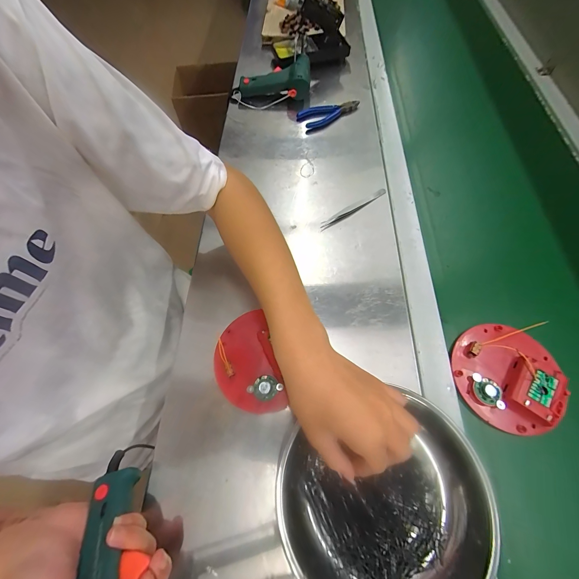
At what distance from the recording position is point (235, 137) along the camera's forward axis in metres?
0.540

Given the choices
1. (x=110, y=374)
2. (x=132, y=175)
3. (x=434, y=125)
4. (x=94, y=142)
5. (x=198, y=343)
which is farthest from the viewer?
(x=434, y=125)

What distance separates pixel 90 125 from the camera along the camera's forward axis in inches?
8.19

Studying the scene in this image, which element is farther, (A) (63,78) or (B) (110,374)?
(B) (110,374)

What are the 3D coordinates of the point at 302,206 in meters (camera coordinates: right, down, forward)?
(0.022, -0.135, 0.445)

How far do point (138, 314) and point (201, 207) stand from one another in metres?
0.193

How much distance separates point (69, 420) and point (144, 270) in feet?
0.693

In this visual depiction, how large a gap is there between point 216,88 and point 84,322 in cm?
115.6

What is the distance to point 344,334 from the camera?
35.7 centimetres

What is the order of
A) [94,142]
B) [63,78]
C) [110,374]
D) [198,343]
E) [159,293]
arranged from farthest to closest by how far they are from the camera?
[198,343] > [159,293] > [110,374] > [94,142] > [63,78]

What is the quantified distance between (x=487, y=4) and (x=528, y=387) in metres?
0.967

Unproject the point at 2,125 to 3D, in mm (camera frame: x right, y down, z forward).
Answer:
(-186, -107, 177)

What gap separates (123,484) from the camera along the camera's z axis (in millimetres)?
267

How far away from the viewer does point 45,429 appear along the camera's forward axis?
26.9 cm

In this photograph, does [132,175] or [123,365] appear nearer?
[132,175]

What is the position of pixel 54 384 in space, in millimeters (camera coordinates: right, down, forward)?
(-234, 94, 273)

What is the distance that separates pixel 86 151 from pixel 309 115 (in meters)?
0.443

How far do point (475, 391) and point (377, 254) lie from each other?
207mm

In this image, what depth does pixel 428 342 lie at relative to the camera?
1.131ft

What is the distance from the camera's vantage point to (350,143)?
1.673 ft

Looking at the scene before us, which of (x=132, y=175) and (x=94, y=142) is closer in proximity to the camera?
(x=94, y=142)

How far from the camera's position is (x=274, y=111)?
1.868 ft

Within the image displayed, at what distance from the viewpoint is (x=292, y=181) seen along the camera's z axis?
1.538 ft
